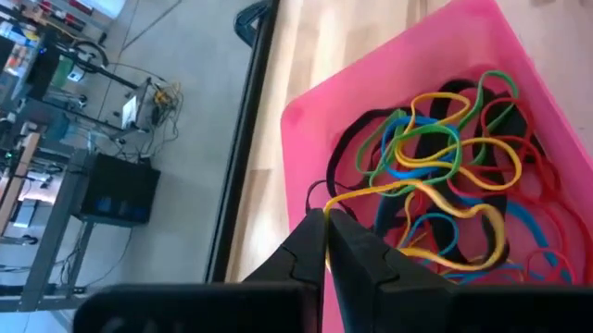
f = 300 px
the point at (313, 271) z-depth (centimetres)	6
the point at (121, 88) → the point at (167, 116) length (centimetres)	118
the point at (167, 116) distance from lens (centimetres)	271
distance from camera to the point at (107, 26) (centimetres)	474
